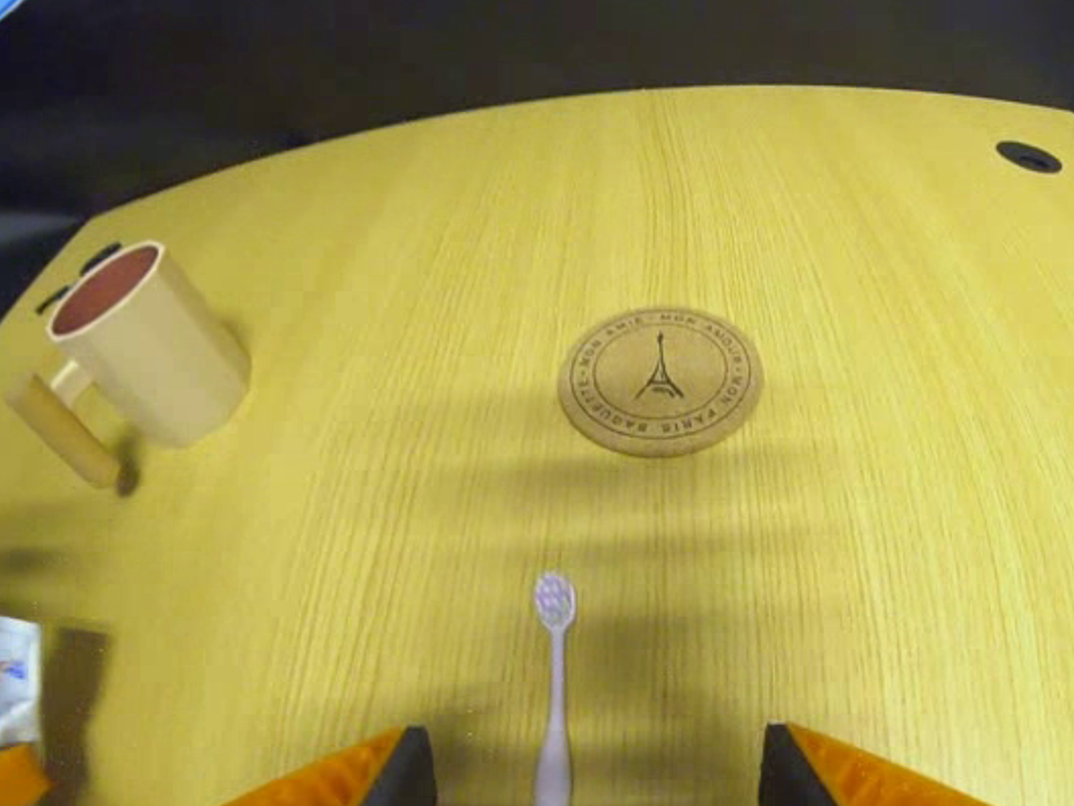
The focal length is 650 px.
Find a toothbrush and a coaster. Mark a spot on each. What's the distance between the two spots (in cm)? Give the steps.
Toothbrush: at (558, 603), depth ~ 23.1 cm
Coaster: at (658, 383), depth ~ 29.0 cm
Difference in the image plane ~ 10.7 cm
Depth difference = 29.0 - 23.1 = 5.9 cm
Straight-line distance = sqrt(difference in the image plane**2 + depth difference**2) = sqrt(10.7**2 + 5.9**2) = 12.2 cm
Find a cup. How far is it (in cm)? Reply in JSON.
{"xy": [143, 338], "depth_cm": 25.9}
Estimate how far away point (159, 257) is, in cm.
26.1
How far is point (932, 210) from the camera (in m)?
0.339
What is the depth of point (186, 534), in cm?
28.2
